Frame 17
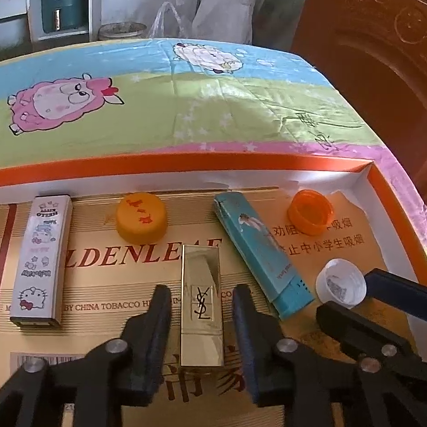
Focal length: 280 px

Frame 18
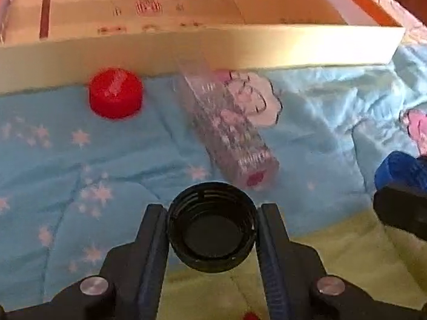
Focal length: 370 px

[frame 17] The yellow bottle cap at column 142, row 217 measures 2.9 cm across.
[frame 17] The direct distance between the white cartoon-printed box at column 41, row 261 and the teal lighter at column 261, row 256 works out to 11.3 cm.
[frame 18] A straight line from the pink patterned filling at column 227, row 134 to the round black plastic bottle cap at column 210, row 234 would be 6.2 cm long.
